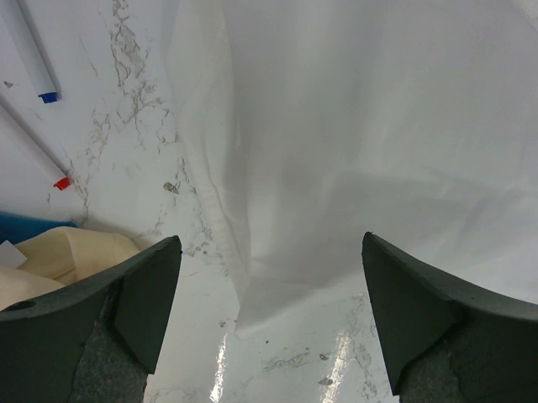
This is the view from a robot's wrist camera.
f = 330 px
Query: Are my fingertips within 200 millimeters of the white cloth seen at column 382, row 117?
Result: Yep.
